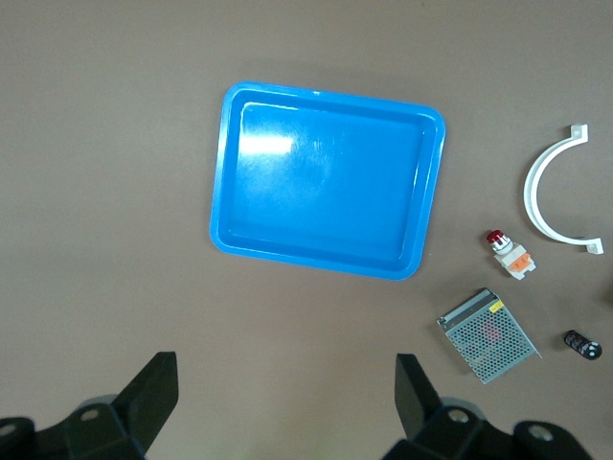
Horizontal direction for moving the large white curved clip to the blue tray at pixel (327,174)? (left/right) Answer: left
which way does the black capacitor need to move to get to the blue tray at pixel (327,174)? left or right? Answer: left
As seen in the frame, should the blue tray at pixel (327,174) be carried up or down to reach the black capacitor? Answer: down
